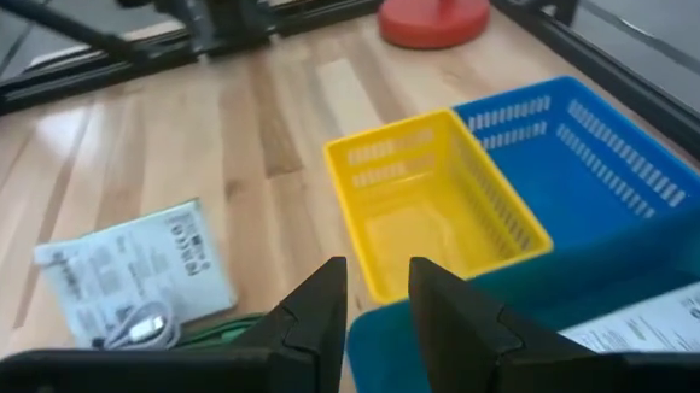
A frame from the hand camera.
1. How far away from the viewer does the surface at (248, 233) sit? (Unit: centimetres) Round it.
35
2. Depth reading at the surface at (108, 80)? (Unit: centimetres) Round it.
56
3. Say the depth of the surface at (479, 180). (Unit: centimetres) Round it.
30
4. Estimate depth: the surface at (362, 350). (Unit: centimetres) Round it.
22
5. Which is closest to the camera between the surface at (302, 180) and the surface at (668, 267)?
surface at (668, 267)
